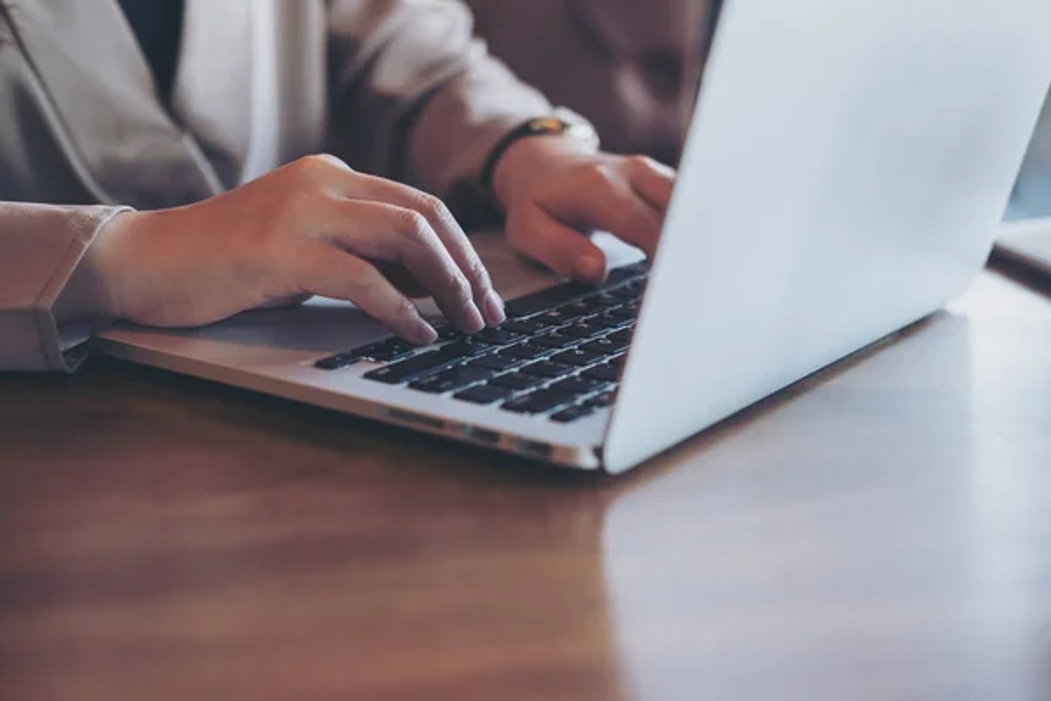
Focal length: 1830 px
The keyboard key at 416,367 length (cm)? Leave out the unit. 3.6
Compute the norm of the vector from the wristwatch at 542,128 to the keyboard key at 416,367. Give it in cm. Leave out the unit. 35.4
What size is the wristwatch at 542,128 along its longest edge (cm)? Leave out the unit. 6.3
